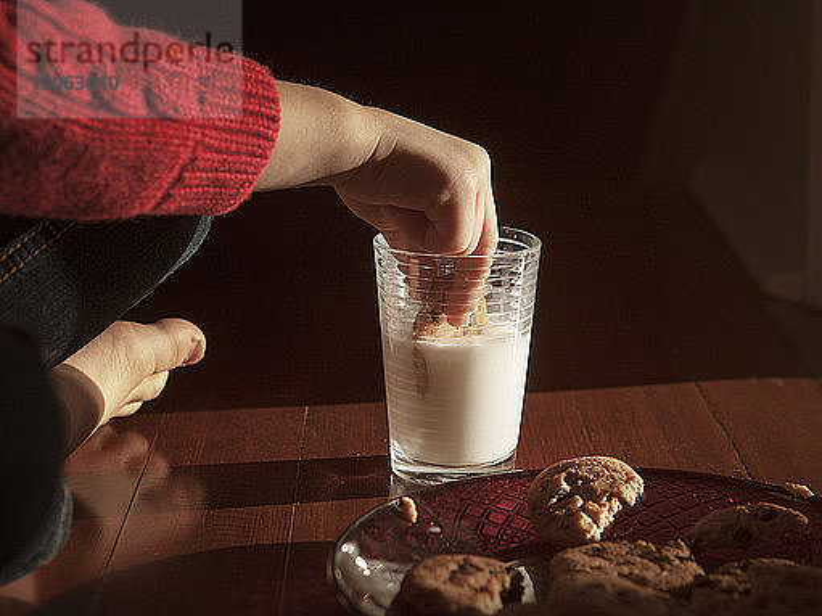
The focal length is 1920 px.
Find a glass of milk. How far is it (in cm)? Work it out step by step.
Position in the image: (457, 356)
Edges: (441, 481), (502, 227)
Size in the image = √((502 − 441)² + (481 − 227)²) = 261 px
True size ≈ 12.8 cm
Distance = focal length × true size / size in the image = 1920 × 12.8 / 261 = 94.2 cm
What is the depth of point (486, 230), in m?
0.935
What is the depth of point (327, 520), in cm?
93.1
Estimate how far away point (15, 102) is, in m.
0.763
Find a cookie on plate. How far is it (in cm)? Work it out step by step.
Position in the image: (632, 563)
Edges: (554, 557), (703, 571)
Size in the image = √((703 − 554)² + (571 − 557)²) = 150 px
True size ≈ 6.2 cm
Distance = focal length × true size / size in the image = 1920 × 6.2 / 150 = 79.4 cm
